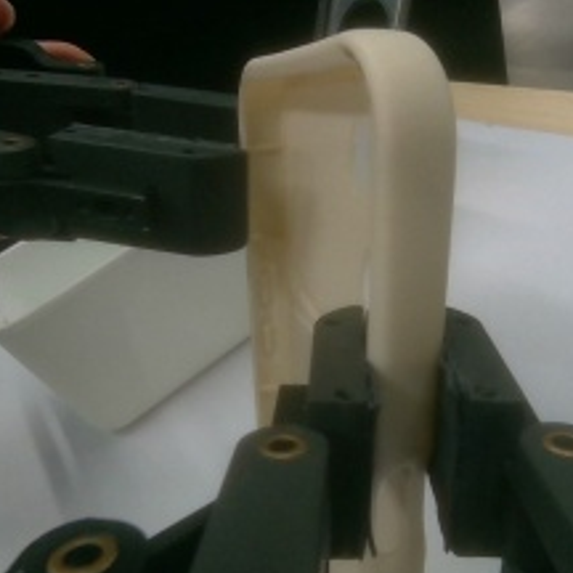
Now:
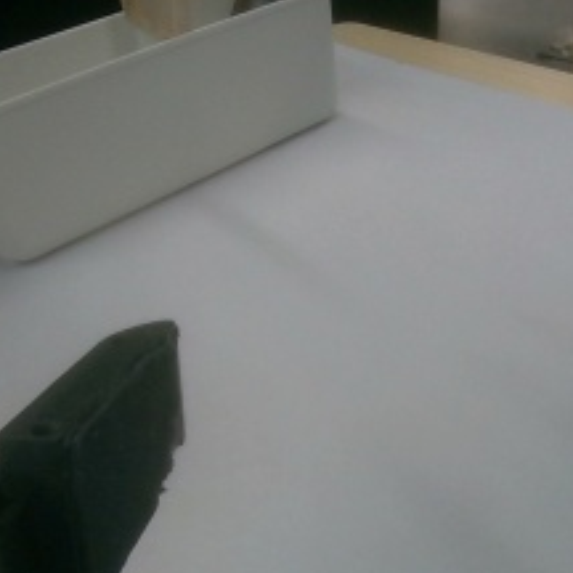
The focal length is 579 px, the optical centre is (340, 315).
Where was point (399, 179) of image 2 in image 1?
[520, 283]
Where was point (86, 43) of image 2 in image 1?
hidden
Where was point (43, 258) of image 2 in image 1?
[139, 423]
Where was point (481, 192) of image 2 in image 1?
out of view
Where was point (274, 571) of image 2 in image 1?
out of view
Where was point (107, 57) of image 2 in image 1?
hidden
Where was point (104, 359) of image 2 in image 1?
on the gripper
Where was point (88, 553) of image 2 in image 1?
on the gripper
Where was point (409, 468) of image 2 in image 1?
out of view
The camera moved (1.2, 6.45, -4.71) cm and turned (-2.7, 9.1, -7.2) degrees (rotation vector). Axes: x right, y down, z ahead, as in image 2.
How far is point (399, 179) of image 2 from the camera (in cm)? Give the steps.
Same point in image 1: (520, 283)
Lens distortion: small
With the camera's turn undone = (520, 283) rotated by (2.7, -9.1, 7.2) degrees = (428, 274)
Disparity in y = 274 - 179 = 95 px
Pixels from centre = 274 - 315 = -41 px
Depth = (focal length * move down - pixels from centre * move ahead) / disparity = (579 * 6.45 - (-41) * (-4.71)) / 95 = (3734.55 - 193.11) / 95 = 3541.44 / 95 = 37.3 cm
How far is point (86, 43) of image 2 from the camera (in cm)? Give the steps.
Same point in image 1: hidden, so can't triangulate
Depth: about 39.8 cm
